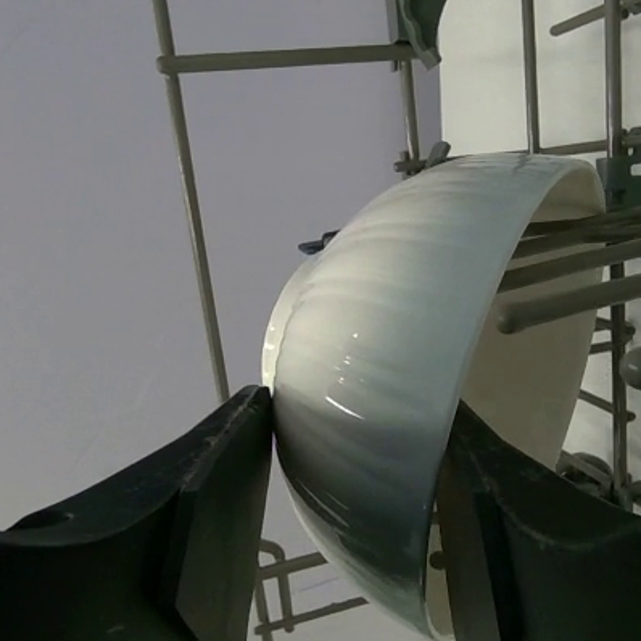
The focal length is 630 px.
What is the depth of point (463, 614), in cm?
10.9
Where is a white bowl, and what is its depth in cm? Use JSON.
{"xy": [380, 339], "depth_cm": 11.8}
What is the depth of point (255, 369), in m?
0.43
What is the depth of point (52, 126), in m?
0.34
